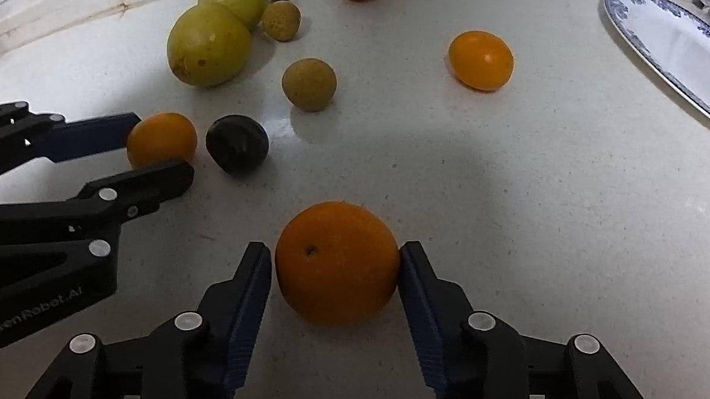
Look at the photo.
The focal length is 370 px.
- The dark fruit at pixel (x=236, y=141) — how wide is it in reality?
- Around 27 mm across.
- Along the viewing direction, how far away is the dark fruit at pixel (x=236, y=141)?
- The dark fruit at pixel (x=236, y=141) sits about 149 mm away.
